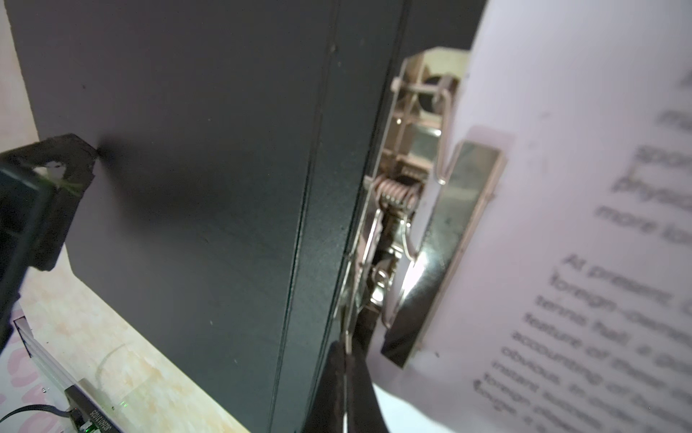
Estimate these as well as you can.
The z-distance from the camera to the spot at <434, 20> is 5.6 cm.
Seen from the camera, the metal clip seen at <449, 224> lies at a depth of 6.2 cm.
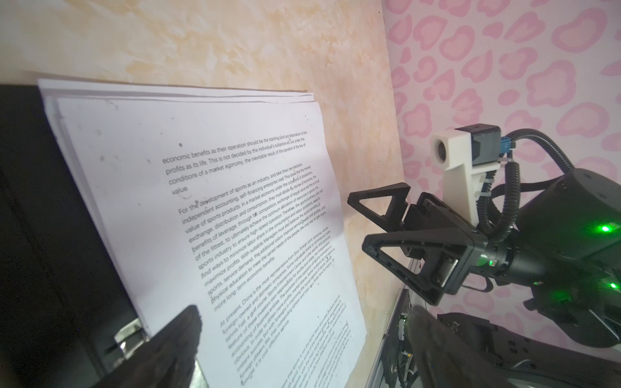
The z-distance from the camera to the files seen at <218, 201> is 14.7 cm.
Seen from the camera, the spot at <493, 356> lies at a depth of 32.8 cm.
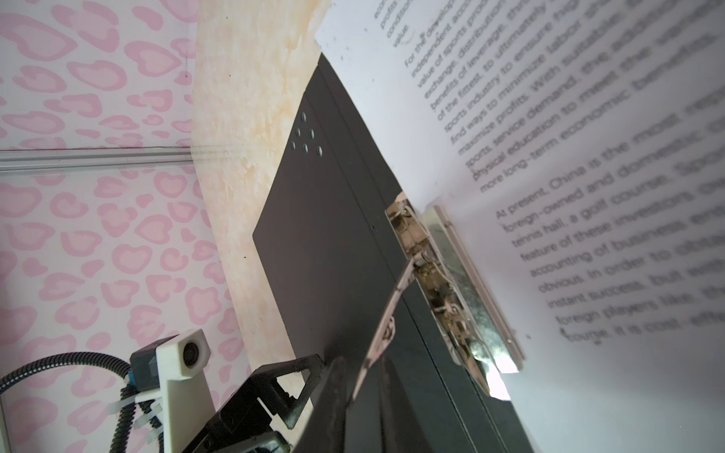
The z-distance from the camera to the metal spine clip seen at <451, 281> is 11.7 cm.
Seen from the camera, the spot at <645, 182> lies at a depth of 6.8 cm.
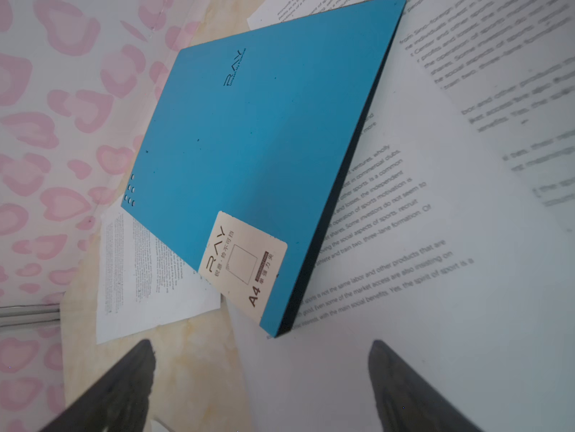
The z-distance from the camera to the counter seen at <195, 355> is 22.8 cm.
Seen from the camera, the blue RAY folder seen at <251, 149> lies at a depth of 21.6 cm.
